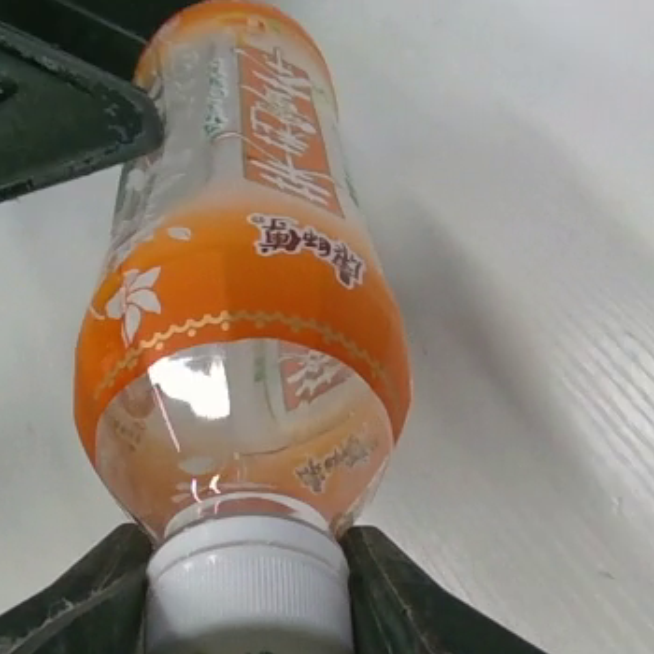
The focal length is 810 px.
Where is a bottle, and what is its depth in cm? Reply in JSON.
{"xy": [240, 382], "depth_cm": 13.0}
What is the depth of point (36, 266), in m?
0.50
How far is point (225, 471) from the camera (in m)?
0.12
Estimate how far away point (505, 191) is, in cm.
31.1
